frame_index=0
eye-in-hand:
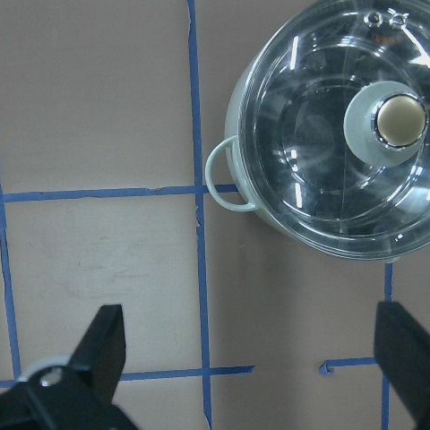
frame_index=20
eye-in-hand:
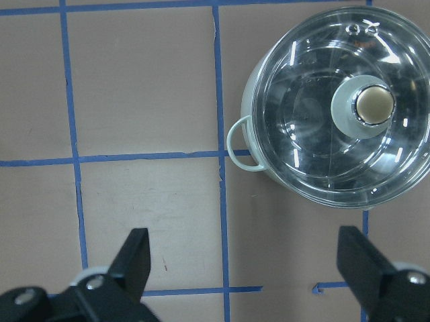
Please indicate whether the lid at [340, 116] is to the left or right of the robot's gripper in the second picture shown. Right.
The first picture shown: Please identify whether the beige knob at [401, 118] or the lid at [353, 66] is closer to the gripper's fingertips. The beige knob.
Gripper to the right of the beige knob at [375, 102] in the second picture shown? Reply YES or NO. NO.
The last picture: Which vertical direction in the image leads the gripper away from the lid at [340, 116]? Down.
